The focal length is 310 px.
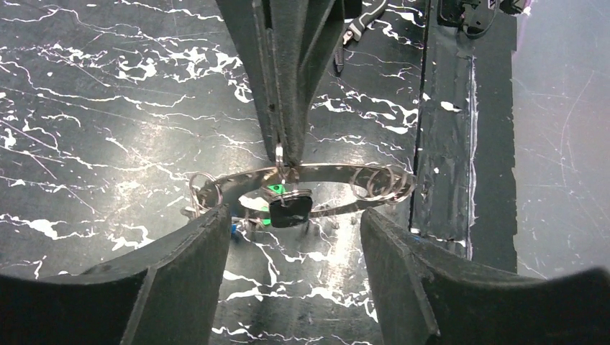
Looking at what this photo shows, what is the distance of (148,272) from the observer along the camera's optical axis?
71 millimetres

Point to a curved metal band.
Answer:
(338, 172)

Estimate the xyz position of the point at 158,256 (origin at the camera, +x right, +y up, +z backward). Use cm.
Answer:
(-3.8, -2.2, -8.3)

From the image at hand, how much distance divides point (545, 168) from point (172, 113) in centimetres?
43.9

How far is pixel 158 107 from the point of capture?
0.336 m

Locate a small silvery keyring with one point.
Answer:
(281, 153)

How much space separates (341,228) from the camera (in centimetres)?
31.7

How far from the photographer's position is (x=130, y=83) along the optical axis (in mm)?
341

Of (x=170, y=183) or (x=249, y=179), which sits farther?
(x=170, y=183)

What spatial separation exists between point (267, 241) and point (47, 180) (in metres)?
0.222

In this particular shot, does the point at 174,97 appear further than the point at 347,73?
No

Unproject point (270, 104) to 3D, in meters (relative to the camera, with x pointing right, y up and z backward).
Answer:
(-0.011, 0.028, -0.122)

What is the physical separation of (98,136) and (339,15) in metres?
0.285

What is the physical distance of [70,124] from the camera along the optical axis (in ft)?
1.043

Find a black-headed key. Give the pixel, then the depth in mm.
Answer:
(291, 208), 155 mm

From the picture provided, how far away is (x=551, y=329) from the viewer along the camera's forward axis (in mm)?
41

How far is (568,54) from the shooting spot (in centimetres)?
43.5

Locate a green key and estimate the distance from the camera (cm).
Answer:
(272, 188), 14.7 cm

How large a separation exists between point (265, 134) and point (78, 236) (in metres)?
0.256

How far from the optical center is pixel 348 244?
0.312 metres

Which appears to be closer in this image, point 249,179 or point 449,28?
point 249,179
